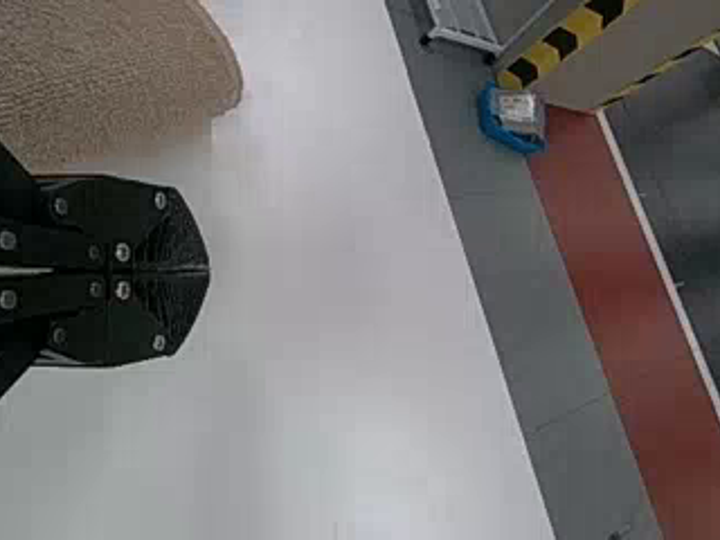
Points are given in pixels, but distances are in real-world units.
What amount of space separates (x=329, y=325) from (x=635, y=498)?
75.02 inches

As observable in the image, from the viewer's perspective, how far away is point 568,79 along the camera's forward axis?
2.151 m

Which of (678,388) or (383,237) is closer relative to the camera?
(383,237)

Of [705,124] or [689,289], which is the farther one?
[705,124]

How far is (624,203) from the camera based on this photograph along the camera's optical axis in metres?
2.469

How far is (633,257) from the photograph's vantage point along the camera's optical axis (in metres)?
2.315

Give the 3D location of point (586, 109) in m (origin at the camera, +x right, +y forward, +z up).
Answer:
(1.193, 2.532, 0.849)

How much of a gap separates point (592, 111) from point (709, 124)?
2166mm

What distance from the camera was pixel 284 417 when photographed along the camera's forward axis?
0.253 metres

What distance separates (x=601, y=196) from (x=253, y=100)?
240.2 centimetres

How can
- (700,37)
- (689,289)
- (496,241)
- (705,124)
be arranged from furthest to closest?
(705,124)
(689,289)
(700,37)
(496,241)

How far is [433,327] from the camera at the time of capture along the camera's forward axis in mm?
330

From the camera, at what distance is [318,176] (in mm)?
320

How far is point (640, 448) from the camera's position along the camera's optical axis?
181.7cm

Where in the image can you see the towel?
[113, 73]

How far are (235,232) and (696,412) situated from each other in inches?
101.02

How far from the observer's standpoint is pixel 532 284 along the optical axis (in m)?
1.775

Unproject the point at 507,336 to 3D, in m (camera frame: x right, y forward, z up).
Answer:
(0.487, 1.602, -0.219)
